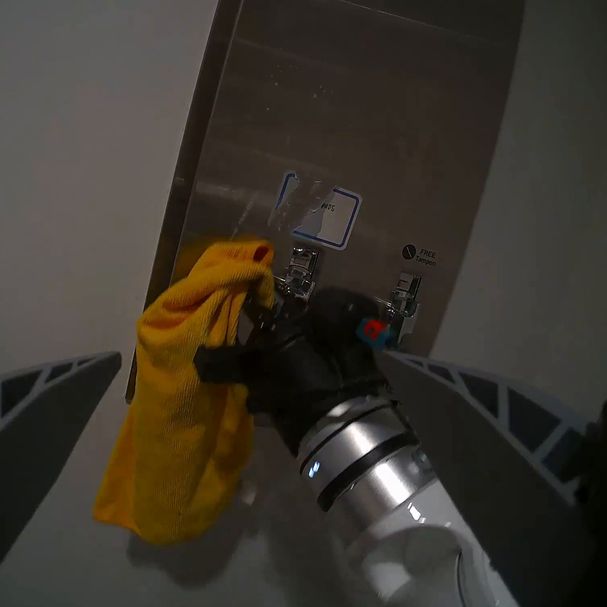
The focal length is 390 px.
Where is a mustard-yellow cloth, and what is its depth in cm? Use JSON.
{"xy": [180, 451], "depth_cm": 29.6}
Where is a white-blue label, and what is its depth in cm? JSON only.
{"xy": [328, 226], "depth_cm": 38.5}
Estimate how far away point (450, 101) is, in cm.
38.5
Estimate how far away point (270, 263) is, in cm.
34.7
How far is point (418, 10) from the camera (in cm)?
36.0
